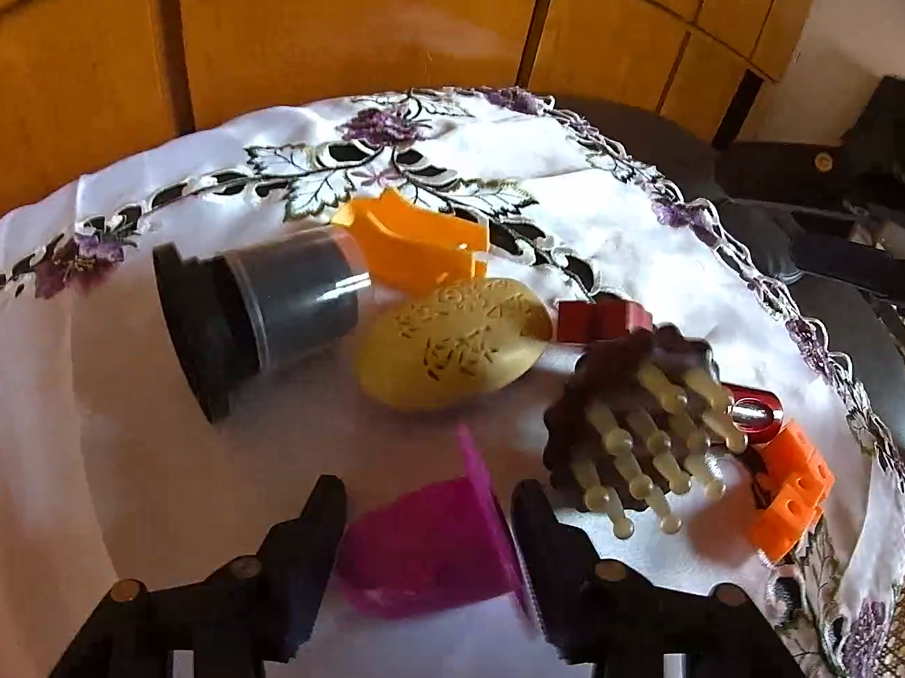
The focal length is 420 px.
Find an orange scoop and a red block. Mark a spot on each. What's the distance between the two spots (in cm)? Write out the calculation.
Orange scoop: at (412, 237), depth: about 16.1 cm
Red block: at (603, 320), depth: about 14.0 cm
Offset in the image plane: about 7.7 cm
Depth offset = 16.1 - 14.0 = 2.1 cm
Straight-line distance = sqrt(offset in the image plane^2 + depth offset^2) = sqrt(7.7^2 + 2.1^2) = 8.0 cm
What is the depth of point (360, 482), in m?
0.125
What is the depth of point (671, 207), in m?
0.259
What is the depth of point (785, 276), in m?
0.265
